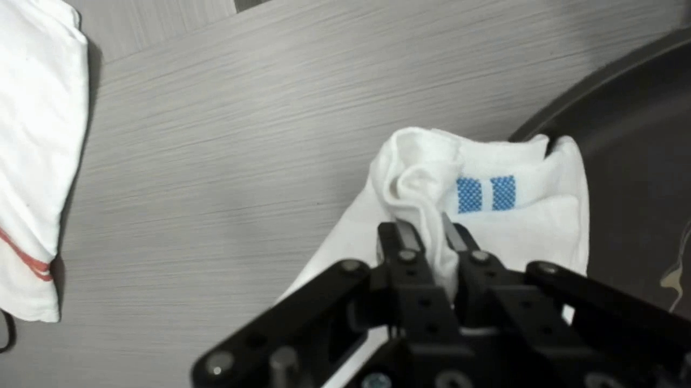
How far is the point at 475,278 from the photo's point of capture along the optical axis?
116mm

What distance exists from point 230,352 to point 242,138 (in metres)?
0.232

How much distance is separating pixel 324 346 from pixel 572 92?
0.144 meters

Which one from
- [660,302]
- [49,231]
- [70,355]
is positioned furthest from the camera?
[70,355]

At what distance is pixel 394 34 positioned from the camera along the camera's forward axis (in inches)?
9.61

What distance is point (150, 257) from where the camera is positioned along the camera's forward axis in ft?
1.206

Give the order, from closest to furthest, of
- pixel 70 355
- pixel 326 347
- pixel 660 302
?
pixel 326 347
pixel 660 302
pixel 70 355

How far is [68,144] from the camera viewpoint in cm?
35.6

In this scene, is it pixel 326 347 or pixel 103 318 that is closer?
pixel 326 347

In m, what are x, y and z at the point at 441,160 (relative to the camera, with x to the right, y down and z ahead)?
(0.040, -0.015, 0.166)

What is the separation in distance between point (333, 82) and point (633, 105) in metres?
0.169

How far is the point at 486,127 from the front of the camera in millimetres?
238

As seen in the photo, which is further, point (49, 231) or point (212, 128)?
point (49, 231)

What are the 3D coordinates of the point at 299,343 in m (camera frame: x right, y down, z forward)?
(-0.011, 0.035, 0.094)

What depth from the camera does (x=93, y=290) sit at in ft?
1.350

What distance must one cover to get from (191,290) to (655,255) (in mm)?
346

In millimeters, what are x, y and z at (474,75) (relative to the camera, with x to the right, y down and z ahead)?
(76, -71, 234)

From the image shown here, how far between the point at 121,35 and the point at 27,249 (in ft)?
0.823

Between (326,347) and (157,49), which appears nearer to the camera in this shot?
(326,347)

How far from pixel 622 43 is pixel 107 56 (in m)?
0.361

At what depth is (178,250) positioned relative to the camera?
35.3cm

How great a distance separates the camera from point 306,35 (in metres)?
0.263

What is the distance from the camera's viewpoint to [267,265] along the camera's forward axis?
0.323 m
